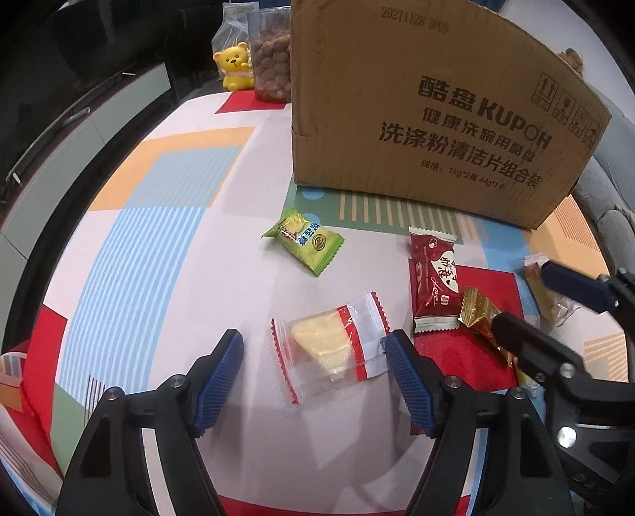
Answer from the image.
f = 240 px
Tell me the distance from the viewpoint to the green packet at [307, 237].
13.7 cm.
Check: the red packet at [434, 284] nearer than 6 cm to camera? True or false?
False.
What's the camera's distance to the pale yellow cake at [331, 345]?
10.8 cm.
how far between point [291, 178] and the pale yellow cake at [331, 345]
13.3 cm.
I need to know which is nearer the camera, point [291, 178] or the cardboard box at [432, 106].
The cardboard box at [432, 106].
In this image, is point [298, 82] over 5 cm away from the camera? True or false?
True.
